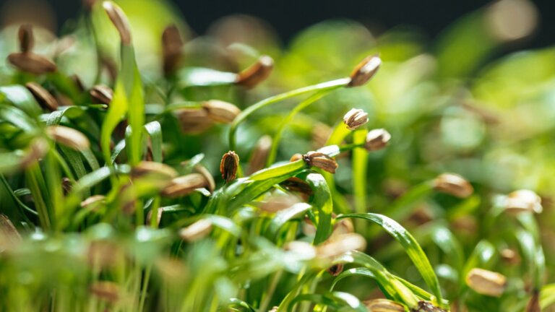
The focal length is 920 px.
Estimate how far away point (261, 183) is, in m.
0.094
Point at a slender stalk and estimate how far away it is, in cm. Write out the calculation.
Pixel: (281, 98)
Opposite edges: (229, 128), (349, 78)
Size in pixels = √((349 − 229)² + (128 − 78)²) = 130 px
Real size ≈ 1.5 cm
Distance from the camera = focal length × real size ÷ size in pixels = 920 × 1.5 ÷ 130 = 10.6 cm
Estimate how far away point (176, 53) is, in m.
0.121
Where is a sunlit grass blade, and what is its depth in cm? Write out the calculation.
Pixel: (407, 248)
Opposite edges: (371, 213), (442, 298)
Size in pixels = √((442 − 371)² + (298 − 213)²) = 111 px
Real size ≈ 1.2 cm
Distance from the camera = focal length × real size ÷ size in pixels = 920 × 1.2 ÷ 111 = 9.9 cm
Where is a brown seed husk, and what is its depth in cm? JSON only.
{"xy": [340, 245], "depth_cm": 8.6}
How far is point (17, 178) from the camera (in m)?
0.102
